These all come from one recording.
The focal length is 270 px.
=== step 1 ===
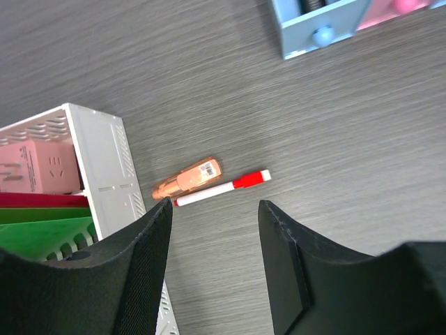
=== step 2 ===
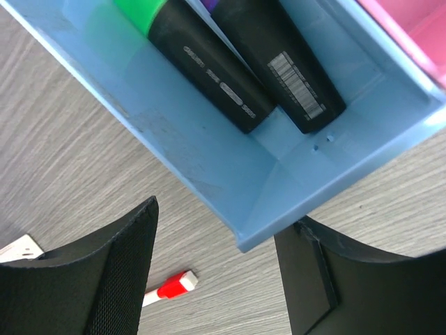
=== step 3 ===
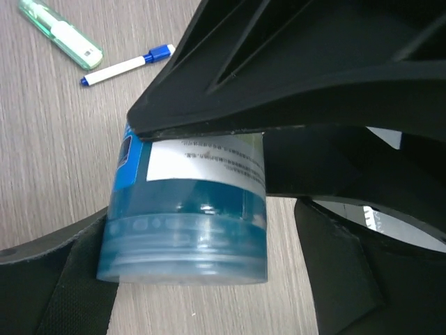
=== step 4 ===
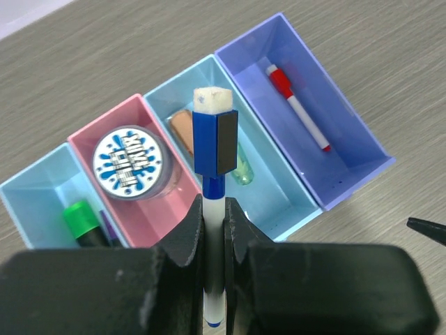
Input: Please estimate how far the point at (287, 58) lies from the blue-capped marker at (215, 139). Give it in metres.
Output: 0.224 m
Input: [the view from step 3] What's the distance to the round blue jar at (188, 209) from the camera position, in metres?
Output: 0.083 m
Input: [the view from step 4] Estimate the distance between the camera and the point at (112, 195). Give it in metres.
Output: 0.228 m
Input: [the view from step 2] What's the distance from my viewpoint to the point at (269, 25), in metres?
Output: 0.117 m
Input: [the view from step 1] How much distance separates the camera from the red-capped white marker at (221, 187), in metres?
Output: 0.300 m
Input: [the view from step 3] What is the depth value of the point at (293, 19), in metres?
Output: 0.073 m
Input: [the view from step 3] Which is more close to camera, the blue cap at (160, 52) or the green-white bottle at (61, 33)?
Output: the green-white bottle
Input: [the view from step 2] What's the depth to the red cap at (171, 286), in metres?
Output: 0.219 m
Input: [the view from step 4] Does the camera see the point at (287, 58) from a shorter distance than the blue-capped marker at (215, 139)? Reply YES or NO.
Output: NO
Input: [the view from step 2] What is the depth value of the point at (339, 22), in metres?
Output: 0.120 m
